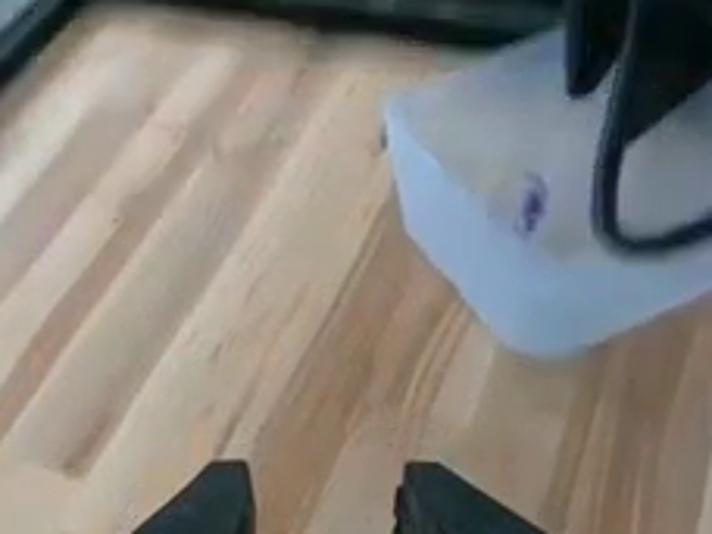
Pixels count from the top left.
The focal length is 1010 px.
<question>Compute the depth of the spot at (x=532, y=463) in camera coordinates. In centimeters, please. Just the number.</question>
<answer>39.4</answer>
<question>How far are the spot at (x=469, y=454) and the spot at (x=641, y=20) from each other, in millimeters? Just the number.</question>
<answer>168</answer>
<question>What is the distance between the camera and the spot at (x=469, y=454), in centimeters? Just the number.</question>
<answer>39.8</answer>
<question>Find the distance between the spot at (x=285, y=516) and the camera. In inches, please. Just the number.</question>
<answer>14.9</answer>
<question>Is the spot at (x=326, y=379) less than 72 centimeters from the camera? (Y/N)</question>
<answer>Y</answer>
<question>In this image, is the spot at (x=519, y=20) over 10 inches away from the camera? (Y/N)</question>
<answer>Y</answer>
